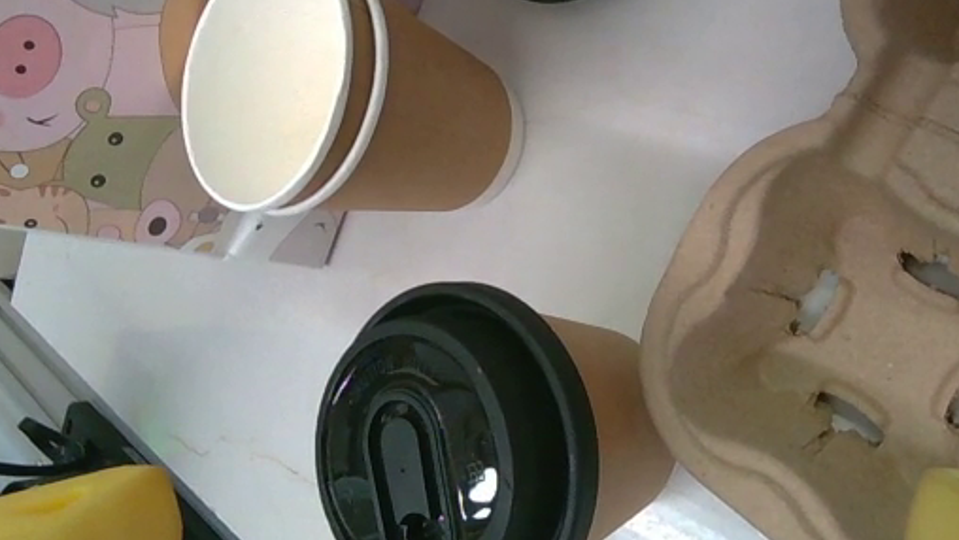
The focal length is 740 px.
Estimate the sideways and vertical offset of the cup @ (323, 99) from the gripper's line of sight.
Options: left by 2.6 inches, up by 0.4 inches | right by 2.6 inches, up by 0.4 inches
left by 2.6 inches, up by 0.4 inches
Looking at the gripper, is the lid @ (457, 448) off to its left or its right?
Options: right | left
left
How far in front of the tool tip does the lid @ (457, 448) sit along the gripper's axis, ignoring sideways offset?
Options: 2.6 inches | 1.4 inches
2.6 inches
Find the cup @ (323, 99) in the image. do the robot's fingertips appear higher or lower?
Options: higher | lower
lower
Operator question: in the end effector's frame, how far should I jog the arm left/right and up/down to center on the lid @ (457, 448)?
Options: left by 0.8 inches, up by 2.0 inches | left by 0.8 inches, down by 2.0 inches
left by 0.8 inches, down by 2.0 inches
